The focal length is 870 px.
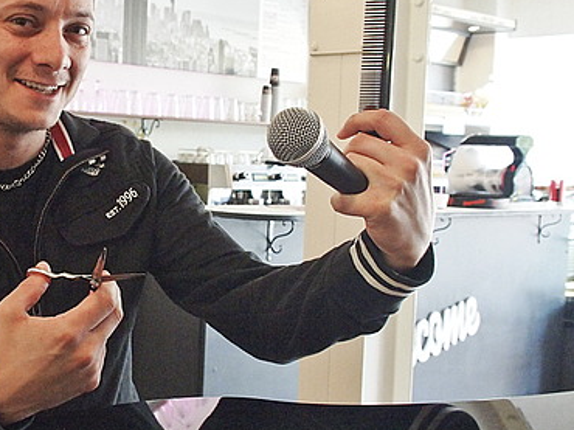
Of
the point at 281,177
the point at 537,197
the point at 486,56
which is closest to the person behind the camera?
the point at 537,197

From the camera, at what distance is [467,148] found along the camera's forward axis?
451cm

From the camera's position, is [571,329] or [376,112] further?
[571,329]

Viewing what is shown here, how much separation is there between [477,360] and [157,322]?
1.53m

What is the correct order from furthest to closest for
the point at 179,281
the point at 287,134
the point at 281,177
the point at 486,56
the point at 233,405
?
the point at 486,56, the point at 281,177, the point at 179,281, the point at 233,405, the point at 287,134

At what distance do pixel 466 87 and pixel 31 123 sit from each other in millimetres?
8301

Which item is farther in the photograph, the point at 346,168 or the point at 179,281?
the point at 179,281

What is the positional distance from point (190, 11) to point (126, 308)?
5.53 m

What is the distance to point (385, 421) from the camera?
1.12 meters

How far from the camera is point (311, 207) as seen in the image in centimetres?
209

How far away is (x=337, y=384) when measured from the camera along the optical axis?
1.99 metres

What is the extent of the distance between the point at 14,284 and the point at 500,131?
334 inches

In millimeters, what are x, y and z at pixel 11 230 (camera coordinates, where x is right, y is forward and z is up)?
(-467, 1441, -26)

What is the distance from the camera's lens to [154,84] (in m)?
6.57

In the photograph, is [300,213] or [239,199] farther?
[239,199]

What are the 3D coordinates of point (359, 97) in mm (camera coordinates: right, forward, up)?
(151, 1906, 252)

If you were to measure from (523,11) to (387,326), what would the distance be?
311 inches

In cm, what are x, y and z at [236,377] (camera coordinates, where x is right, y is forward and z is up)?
(-24, 420, -78)

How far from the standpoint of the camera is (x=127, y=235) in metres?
1.52

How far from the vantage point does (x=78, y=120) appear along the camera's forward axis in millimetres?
1584

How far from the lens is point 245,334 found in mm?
1456

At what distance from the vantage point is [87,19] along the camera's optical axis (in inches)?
55.1

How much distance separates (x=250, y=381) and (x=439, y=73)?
5.58 meters
